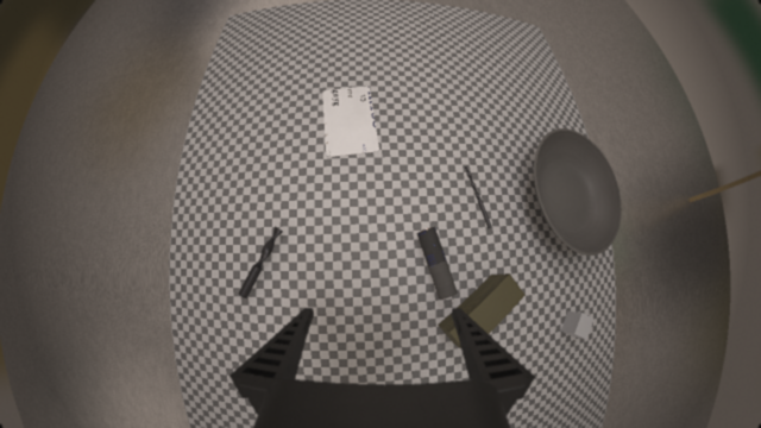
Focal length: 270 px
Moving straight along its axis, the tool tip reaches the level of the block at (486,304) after 2.7 inches.
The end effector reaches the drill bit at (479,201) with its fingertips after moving 3.9 inches to the right, 0.6 inches up and 5.8 inches forward.
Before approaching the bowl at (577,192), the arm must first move 9.6 inches to the right and 1.0 inches up.
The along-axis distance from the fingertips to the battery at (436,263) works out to 4.0 inches.
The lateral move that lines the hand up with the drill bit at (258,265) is 4.5 inches to the left.
